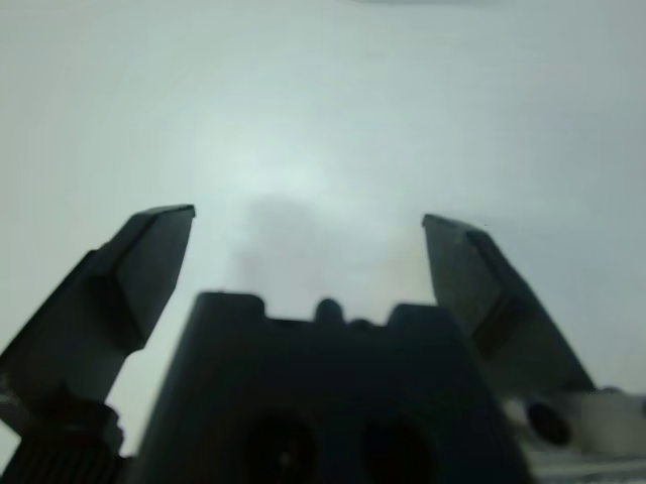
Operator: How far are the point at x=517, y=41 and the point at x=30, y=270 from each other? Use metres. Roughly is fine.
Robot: 0.29 metres.
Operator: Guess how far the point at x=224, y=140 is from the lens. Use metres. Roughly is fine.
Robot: 0.16 metres.
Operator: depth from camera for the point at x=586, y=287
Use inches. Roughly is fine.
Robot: 5 inches.
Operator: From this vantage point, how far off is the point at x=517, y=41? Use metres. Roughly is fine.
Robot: 0.13 metres.
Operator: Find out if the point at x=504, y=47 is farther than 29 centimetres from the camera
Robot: No.
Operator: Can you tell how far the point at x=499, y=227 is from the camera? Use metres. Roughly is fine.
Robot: 0.12 metres.
